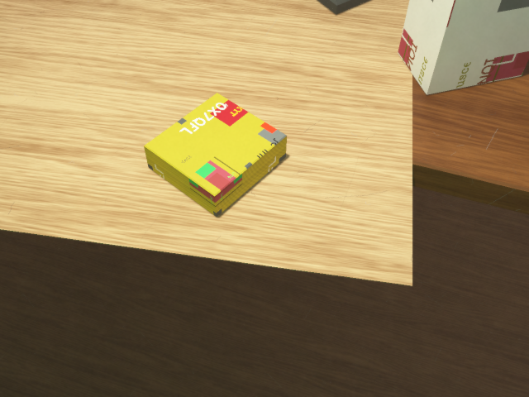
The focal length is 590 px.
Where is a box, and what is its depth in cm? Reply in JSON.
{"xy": [216, 153], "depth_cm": 44.4}
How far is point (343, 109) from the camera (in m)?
0.51
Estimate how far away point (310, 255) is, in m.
0.42
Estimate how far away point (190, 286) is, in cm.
115.8
